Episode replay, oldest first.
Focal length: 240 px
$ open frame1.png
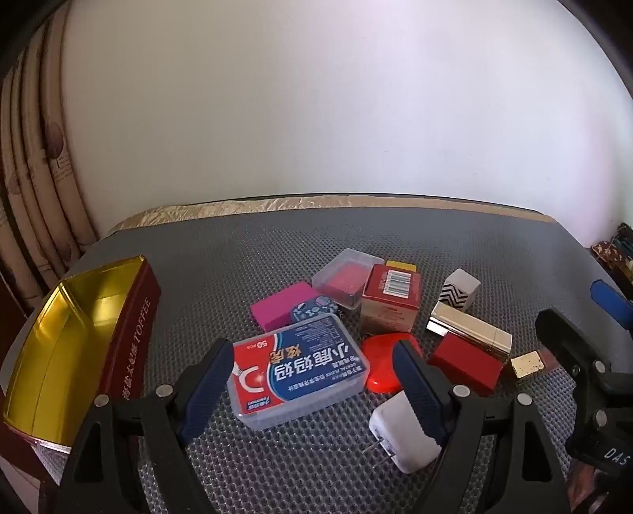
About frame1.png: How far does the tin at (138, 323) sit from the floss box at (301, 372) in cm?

Close to 17.8 centimeters.

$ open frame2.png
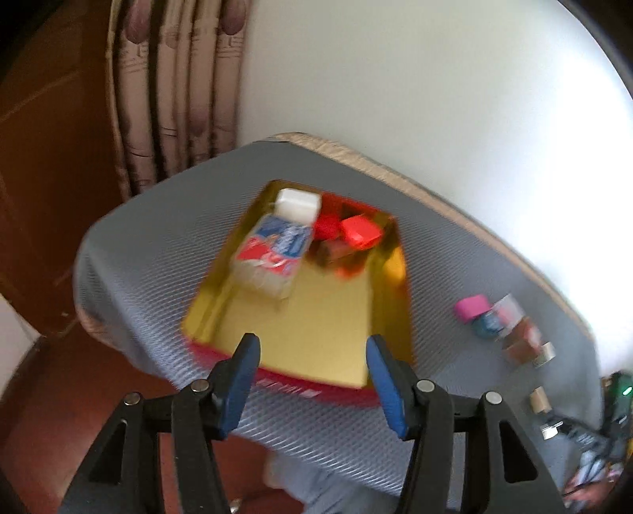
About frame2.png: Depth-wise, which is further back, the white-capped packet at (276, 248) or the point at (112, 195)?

The point at (112, 195) is the farther one.

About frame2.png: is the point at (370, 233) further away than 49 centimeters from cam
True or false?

false

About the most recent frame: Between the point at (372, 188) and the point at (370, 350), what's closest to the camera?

The point at (370, 350).

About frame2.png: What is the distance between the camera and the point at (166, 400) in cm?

I'd say 6.7 centimeters.

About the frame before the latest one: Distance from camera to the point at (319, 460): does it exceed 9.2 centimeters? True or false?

true

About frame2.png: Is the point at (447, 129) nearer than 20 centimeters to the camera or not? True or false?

false

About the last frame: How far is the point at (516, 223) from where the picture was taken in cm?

About 45.8 centimeters from the camera.

